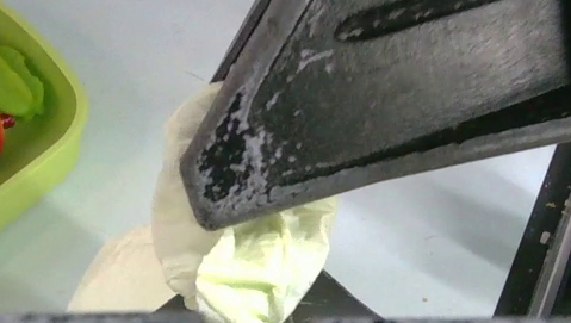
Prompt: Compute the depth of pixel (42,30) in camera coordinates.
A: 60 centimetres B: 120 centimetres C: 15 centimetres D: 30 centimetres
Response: A

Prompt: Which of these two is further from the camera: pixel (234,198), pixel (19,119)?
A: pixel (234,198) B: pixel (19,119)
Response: B

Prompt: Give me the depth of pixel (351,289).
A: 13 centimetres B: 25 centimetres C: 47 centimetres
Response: C

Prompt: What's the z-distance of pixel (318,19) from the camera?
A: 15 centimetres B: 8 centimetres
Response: B

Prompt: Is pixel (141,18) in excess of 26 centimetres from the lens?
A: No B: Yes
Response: B

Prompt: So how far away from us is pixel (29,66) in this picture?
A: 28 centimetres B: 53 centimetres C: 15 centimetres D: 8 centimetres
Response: B

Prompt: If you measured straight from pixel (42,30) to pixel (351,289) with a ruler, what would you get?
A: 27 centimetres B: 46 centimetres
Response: B

